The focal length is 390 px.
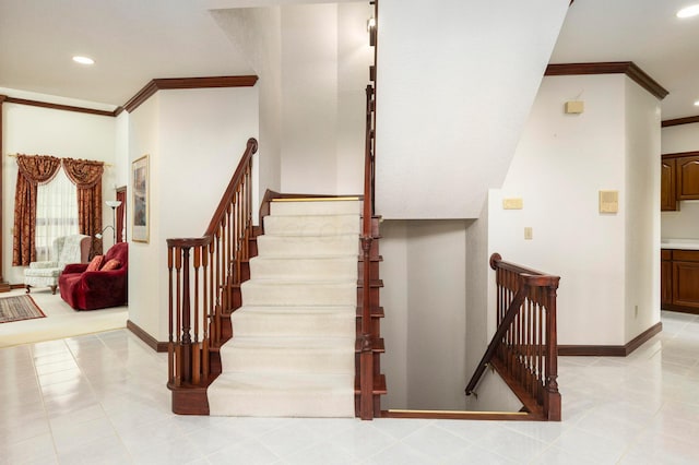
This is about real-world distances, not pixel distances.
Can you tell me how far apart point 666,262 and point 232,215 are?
239 inches

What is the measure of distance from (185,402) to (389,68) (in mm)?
2645

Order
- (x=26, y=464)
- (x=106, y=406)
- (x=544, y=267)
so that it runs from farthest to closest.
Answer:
1. (x=544, y=267)
2. (x=106, y=406)
3. (x=26, y=464)

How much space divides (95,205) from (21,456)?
743 centimetres

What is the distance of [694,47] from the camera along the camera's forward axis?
340 centimetres

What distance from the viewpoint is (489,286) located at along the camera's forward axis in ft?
12.3

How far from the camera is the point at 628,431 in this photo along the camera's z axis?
232 centimetres

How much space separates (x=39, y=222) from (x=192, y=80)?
19.9ft

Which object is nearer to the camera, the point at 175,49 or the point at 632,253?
the point at 175,49

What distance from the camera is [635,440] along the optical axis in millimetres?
2223

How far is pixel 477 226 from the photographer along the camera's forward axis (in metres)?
4.06

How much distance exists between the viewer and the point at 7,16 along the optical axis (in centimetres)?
265

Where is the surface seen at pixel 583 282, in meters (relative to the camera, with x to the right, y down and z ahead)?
(2.34, 0.50, 3.85)

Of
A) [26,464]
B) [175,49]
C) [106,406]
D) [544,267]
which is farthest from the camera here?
[544,267]

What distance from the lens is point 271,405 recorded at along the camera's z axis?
8.05 feet

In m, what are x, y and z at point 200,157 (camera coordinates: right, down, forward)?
(-1.52, -0.76, 3.94)

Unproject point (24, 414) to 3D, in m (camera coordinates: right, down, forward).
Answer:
(-2.13, 1.19, 2.53)

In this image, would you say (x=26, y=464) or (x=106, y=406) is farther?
(x=106, y=406)

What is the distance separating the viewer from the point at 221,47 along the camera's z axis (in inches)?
124

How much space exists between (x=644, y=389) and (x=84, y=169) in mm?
9703

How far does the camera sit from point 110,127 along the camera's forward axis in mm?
8555

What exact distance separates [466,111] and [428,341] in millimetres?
2911

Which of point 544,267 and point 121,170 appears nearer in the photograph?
point 544,267
